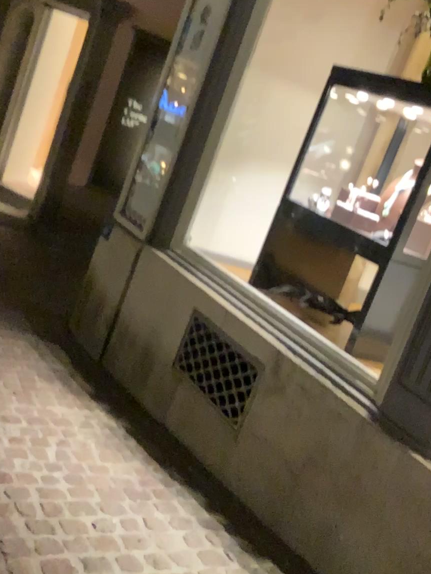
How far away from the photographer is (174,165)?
448cm

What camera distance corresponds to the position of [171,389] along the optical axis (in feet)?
13.2

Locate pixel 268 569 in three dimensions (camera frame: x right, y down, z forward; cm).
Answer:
(18, 98, 282)

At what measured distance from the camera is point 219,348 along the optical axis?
3.75 meters

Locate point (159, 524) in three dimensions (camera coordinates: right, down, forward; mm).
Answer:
(-201, 856, 2930)

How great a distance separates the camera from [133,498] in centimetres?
308

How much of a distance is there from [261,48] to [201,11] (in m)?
0.50

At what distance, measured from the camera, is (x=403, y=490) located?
2678mm

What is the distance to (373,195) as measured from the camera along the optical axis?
445cm

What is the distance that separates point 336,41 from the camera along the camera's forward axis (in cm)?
440

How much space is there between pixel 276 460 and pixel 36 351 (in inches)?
70.1

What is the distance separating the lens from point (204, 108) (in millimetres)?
4332

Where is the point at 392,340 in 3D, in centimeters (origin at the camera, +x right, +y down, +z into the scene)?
(70, 21, 319)

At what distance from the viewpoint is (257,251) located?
14.4ft

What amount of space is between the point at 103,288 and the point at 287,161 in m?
1.30

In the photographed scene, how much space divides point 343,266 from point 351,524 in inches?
75.8
